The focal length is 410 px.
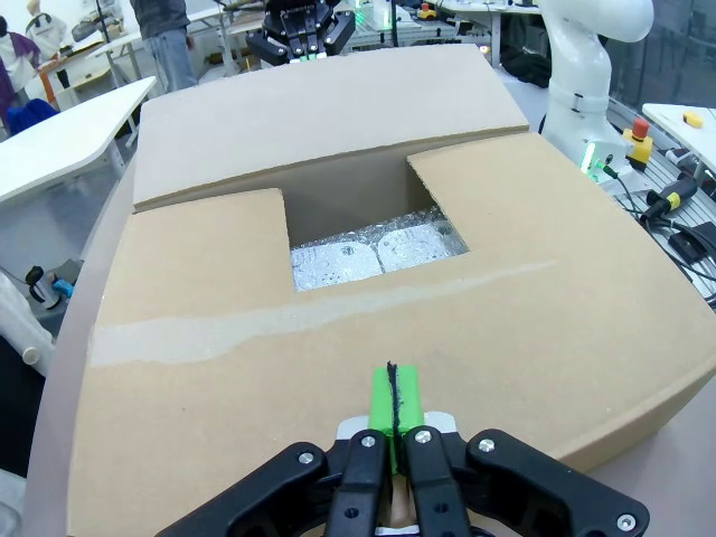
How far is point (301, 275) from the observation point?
0.262 m

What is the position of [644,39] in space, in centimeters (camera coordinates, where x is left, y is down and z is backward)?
(-229.1, -185.9, -223.1)

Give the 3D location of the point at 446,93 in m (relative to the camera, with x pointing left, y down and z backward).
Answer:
(-0.080, -0.160, -0.329)

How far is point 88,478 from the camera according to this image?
13.7 centimetres

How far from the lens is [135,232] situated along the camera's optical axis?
26.7 cm

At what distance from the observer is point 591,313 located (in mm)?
181

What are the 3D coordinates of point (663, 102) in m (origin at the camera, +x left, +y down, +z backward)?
(-2.446, -1.363, -2.347)

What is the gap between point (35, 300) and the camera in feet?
3.453

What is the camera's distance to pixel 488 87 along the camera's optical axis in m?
0.335

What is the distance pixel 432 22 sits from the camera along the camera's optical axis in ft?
5.985

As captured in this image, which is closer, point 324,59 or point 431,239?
point 431,239

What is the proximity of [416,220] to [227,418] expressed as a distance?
20.0 centimetres

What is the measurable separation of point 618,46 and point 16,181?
3.905 metres

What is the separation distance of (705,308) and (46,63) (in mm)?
4661

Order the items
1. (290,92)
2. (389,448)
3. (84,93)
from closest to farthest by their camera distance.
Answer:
1. (389,448)
2. (290,92)
3. (84,93)

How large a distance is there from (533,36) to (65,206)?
332.4cm

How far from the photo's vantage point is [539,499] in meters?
0.079

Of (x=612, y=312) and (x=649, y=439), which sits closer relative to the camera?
(x=612, y=312)

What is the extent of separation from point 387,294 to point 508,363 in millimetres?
69

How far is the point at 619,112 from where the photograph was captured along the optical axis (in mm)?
2750

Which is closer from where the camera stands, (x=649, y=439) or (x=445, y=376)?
(x=445, y=376)

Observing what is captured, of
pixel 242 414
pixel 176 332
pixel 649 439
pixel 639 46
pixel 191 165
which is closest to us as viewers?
pixel 242 414

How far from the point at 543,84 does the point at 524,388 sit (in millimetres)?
2082
